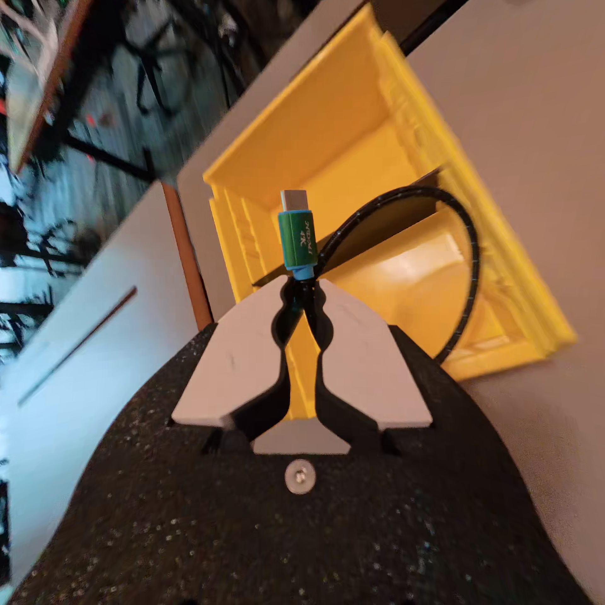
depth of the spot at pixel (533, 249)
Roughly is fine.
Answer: I'd estimate 9in.
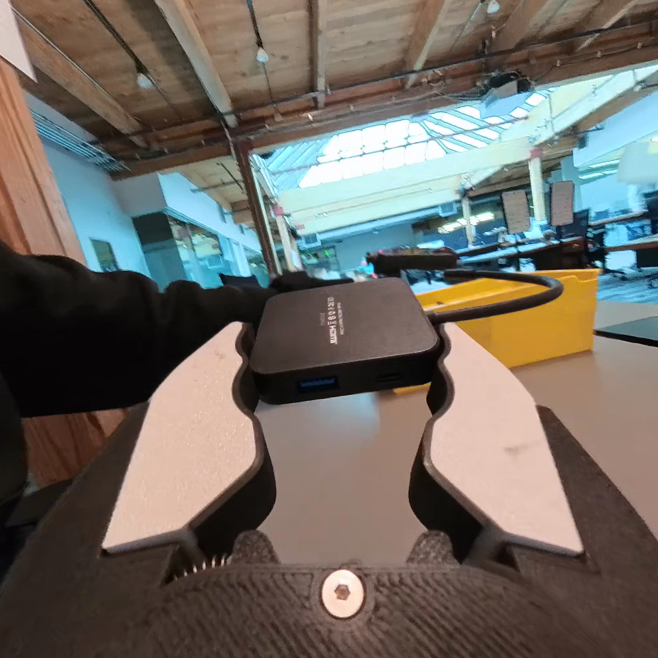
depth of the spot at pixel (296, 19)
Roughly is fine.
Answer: I'd estimate 147in.
